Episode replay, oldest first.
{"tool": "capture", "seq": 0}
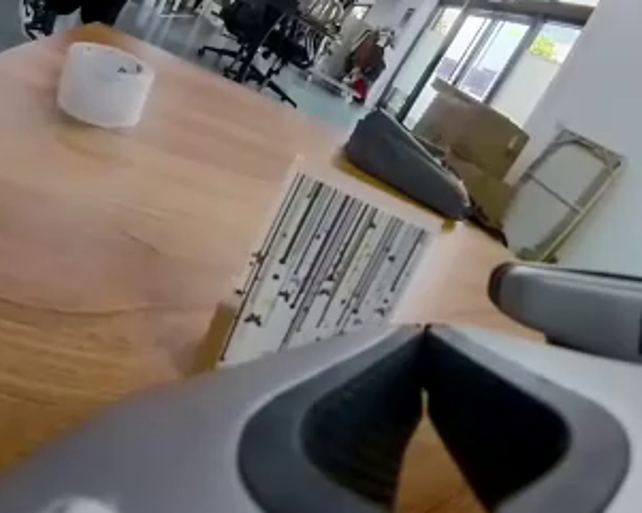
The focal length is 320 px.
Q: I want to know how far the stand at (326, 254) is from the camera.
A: Roughly 0.18 m.
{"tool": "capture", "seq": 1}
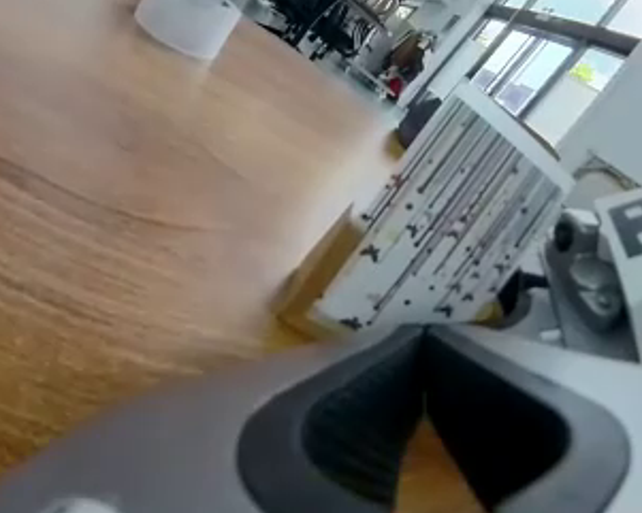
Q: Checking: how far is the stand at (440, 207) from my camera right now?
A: Roughly 0.15 m.
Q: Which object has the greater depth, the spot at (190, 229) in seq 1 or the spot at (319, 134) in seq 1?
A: The spot at (319, 134) in seq 1.
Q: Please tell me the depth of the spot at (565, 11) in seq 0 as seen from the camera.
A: Roughly 2.16 m.
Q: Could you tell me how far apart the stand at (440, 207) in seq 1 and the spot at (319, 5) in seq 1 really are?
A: Roughly 1.84 m.
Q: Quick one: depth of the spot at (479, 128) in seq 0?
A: Roughly 2.14 m.
